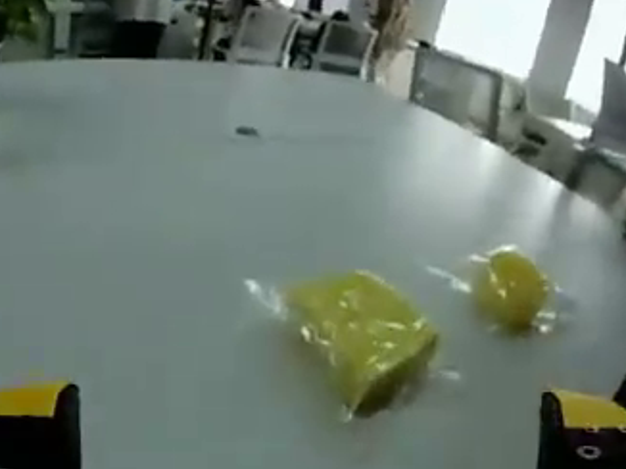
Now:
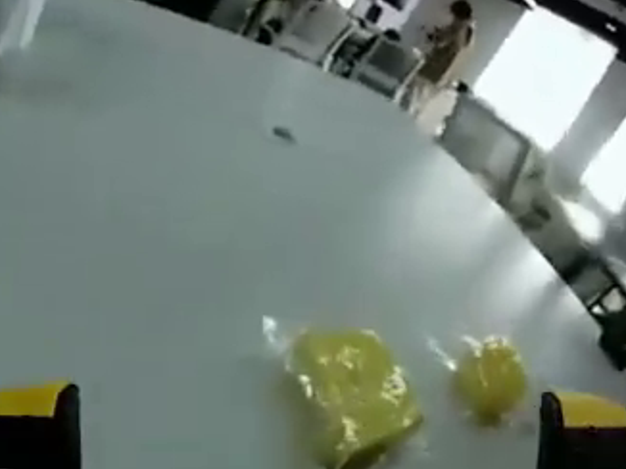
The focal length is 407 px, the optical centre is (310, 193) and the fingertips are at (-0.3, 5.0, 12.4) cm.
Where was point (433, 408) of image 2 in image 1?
[452, 329]
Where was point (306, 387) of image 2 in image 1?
[305, 333]
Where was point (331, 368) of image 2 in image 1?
[324, 310]
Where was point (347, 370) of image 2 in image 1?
[343, 309]
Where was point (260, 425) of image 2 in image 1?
[271, 382]
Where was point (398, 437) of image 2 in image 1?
[416, 362]
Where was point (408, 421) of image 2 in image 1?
[421, 344]
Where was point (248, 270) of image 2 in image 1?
[236, 252]
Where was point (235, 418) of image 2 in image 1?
[244, 380]
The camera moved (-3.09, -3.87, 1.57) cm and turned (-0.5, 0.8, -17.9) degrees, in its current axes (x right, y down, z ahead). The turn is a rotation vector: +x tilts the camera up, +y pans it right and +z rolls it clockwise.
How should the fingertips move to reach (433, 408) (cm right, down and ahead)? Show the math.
In image 1: (452, 329)
Lens distortion: too large to triangulate
Depth by eye: about 30.5 cm
Right of the camera: about 10.6 cm
Down from the camera: about 18.6 cm
Offset = (right, down, depth) - fingertips = (10.6, 18.6, 30.5) - (-0.3, 5.0, 12.4) = (10.9, 13.6, 18.1) cm
If I closed now, would that point be between the fingertips? no
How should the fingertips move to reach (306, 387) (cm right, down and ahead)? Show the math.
In image 1: (305, 333)
Lens distortion: too large to triangulate
Depth by eye: about 24.5 cm
Right of the camera: about -0.3 cm
Down from the camera: about 12.7 cm
Offset = (right, down, depth) - fingertips = (-0.3, 12.7, 24.5) - (-0.3, 5.0, 12.4) = (0.0, 7.7, 12.1) cm
If I closed now, would that point be between the fingertips? no
